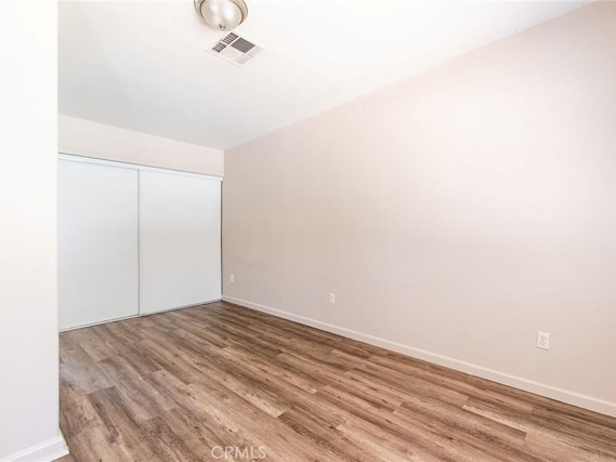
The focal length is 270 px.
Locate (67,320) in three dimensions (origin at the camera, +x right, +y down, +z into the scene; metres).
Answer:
(-2.75, 1.03, 3.26)

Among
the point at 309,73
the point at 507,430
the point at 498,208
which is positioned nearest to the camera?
the point at 507,430

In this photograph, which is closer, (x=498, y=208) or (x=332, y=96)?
(x=498, y=208)

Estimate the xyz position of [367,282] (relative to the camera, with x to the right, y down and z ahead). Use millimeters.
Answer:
(620, 533, 2754)

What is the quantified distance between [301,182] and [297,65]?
134 cm

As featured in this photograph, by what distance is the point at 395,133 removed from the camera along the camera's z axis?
2.53 metres

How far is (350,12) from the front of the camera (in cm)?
173

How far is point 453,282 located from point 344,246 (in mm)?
1116

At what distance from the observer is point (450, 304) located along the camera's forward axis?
222cm

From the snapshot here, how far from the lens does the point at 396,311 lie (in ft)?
8.36

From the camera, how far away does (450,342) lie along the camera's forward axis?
2217 millimetres

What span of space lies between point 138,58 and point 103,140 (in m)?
1.72

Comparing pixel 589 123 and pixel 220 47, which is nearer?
pixel 589 123

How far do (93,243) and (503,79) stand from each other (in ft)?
14.8

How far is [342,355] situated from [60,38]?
10.7ft

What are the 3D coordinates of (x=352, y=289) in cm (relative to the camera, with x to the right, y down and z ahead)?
(48, 62, 288)

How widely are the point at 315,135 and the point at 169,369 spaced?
108 inches

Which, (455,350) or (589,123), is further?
(455,350)

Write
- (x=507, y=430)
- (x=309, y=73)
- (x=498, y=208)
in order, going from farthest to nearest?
(x=309, y=73) → (x=498, y=208) → (x=507, y=430)

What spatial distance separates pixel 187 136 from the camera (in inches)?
156

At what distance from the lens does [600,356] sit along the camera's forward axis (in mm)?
1621

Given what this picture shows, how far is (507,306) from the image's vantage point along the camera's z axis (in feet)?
6.39

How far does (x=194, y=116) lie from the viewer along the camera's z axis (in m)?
3.28
